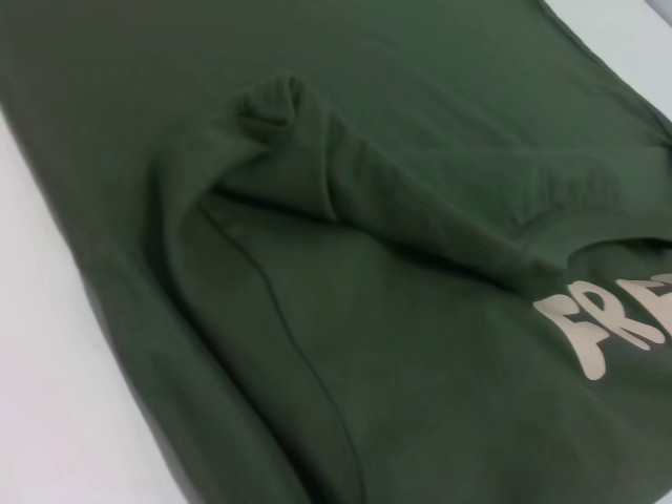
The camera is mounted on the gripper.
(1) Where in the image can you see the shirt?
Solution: (347, 264)
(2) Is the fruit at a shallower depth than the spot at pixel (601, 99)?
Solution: not found
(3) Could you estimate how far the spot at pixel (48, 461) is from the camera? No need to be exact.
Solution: 18 centimetres
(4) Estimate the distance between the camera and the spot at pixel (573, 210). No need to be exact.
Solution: 39 centimetres
